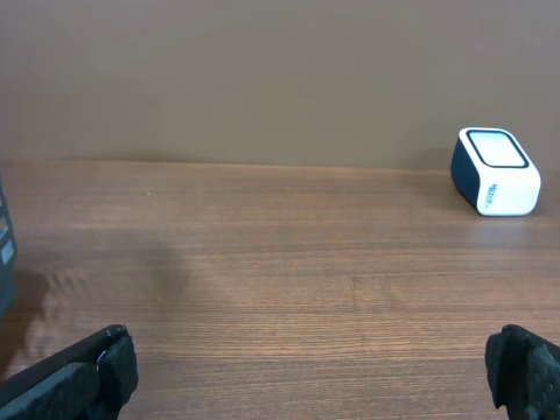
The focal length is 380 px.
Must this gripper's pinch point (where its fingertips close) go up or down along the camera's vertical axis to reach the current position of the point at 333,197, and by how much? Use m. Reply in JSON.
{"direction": "up", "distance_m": 0.051}

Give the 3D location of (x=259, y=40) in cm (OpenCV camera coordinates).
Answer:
(-2.8, -24.0, 54.0)

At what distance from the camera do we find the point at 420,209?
51.3cm

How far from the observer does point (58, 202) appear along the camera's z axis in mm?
522

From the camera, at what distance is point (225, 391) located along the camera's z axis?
0.912 feet

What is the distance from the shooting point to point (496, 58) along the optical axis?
53.7 centimetres

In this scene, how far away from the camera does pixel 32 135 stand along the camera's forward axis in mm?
623

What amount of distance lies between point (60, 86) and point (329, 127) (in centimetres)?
40.3

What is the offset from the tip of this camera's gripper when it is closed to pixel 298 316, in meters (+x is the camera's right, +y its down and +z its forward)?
(0.008, 0.062, 0.246)

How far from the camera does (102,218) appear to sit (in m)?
0.488

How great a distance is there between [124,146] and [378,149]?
411 millimetres

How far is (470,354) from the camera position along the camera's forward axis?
11.83 inches

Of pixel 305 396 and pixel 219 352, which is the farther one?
pixel 219 352

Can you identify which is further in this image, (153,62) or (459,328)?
(153,62)

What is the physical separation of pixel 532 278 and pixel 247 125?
442mm

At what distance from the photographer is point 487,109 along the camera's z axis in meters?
0.577

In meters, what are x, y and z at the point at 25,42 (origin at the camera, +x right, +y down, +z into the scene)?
(-0.348, -0.230, 0.554)

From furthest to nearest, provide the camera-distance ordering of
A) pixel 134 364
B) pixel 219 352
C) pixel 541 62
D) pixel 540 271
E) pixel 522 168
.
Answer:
1. pixel 541 62
2. pixel 522 168
3. pixel 540 271
4. pixel 219 352
5. pixel 134 364

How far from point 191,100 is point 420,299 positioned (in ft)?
1.426

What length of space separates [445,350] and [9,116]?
673mm

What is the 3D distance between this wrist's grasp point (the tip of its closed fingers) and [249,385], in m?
0.213

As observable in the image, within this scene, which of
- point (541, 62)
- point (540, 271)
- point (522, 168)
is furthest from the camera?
point (541, 62)

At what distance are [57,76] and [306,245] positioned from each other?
1.451 feet

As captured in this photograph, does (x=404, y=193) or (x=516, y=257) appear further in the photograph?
(x=404, y=193)

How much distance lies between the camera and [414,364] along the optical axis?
29.3 cm

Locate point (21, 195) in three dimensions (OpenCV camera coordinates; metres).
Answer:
(-0.342, -0.019, 0.537)

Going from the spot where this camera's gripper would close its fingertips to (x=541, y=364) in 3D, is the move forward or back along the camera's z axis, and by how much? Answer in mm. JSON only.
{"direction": "back", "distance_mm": 23}
